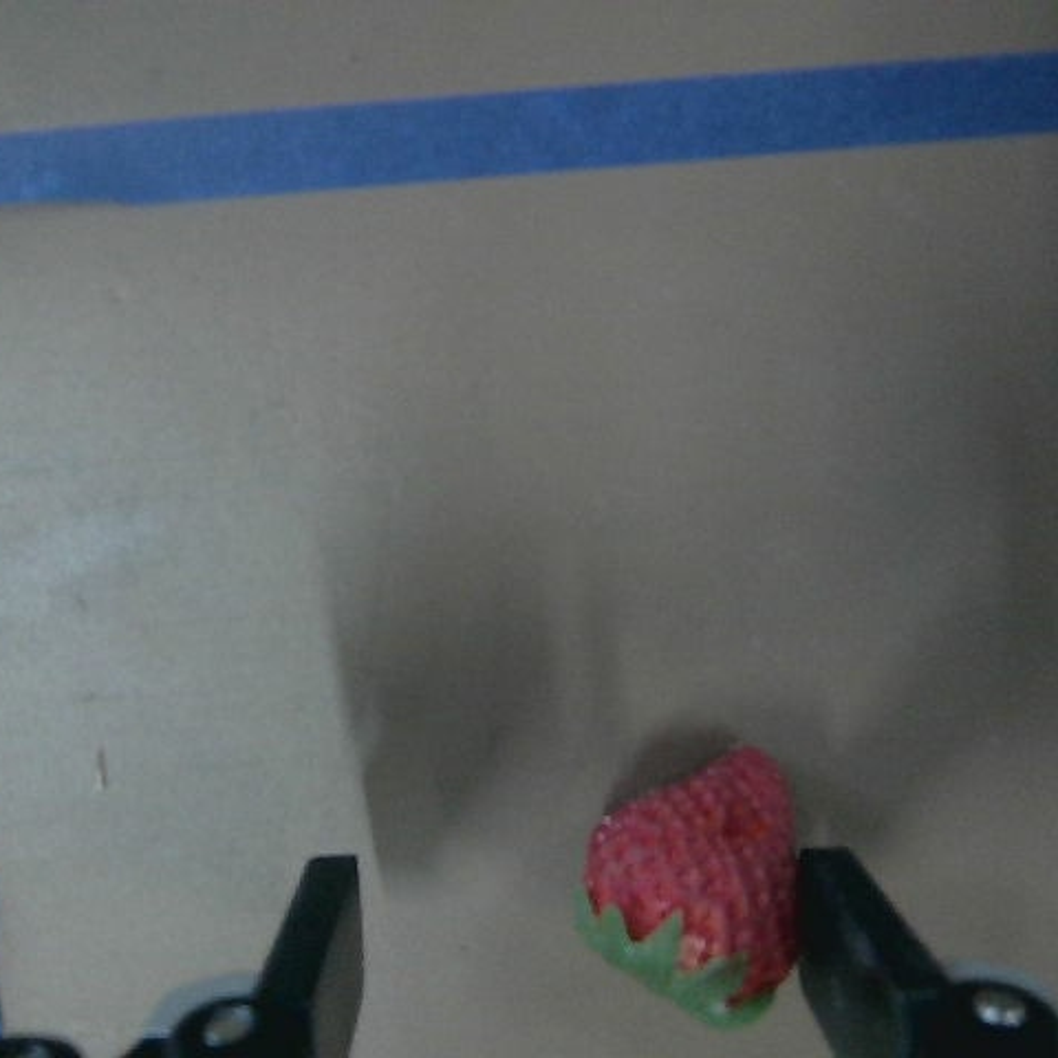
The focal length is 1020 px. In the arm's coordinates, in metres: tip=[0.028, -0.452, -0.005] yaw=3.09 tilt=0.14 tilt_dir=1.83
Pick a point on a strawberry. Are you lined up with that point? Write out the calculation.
Strawberry: pixel (688, 871)
Going straight down, the gripper lands at: (577, 901)
Error right in the picture ≈ 0.012 m
Error up in the picture ≈ 0.019 m
Picture right, in the arm's axes = (cos(yaw), sin(yaw)) = (cos(3.09), sin(3.09)) = (-0.999, 0.052)
Picture up, in the arm's axes = (-sin(yaw), cos(yaw)) = (-0.052, -0.999)
Move = error right · picture right + error up · picture up = 0.012 · (-0.999, 0.052) + 0.019 · (-0.052, -0.999) = (-0.013, -0.018) m
Target = tip + move = (0.028, -0.452) + (-0.013, -0.018) = (0.015, -0.470) m
Length of the move = √((-0.013)² + (-0.018)²) = 0.022 m
Lined up (within 0.02 m)? 0.022 ≥ 0.02, so no
